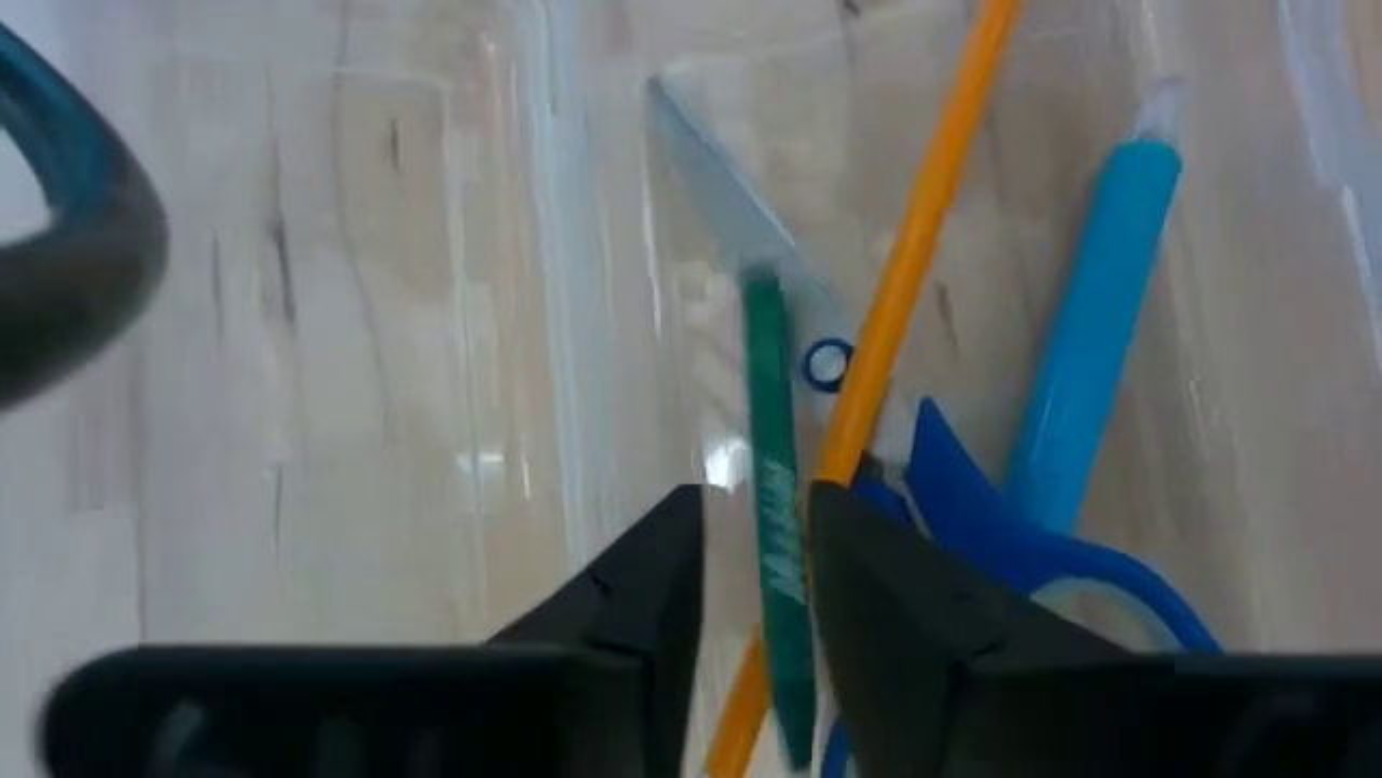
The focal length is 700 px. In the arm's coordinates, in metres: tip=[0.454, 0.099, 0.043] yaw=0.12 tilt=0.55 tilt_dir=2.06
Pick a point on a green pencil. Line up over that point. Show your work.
Green pencil: at (769, 498)
Where the gripper would land: (777, 516)
Gap right in the image ≈ -0.002 m
Gap up in the image ≈ 0.003 m
Image right, in the arm's axes = (cos(yaw), sin(yaw)) = (cos(0.12), sin(0.12)) = (0.993, 0.120)
Image up, in the arm's axes = (-sin(yaw), cos(yaw)) = (-0.120, 0.993)
Move = gap right · image right + gap up · image up = -0.002 · (0.993, 0.120) + 0.003 · (-0.120, 0.993) = (-0.002, 0.003) m
Target = tip + move = (0.454, 0.099) + (-0.002, 0.003) = (0.452, 0.102) m
Length of the move = √((-0.002)² + 0.003²) = 0.004 m
Lined up to begin with (within 0.02 m)? 0.004 < 0.02, so yes
